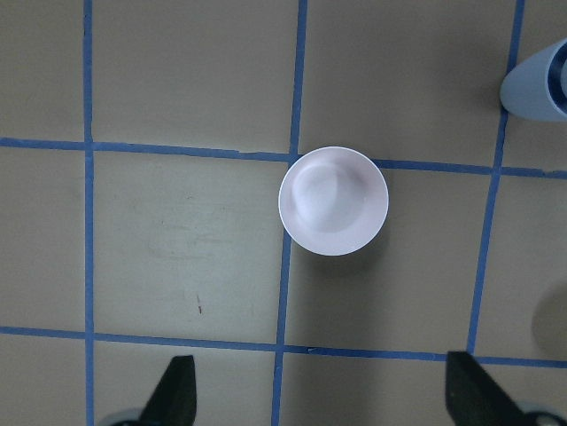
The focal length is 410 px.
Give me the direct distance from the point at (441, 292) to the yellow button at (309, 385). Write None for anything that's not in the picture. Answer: None
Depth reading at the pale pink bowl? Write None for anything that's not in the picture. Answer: 48.7 cm
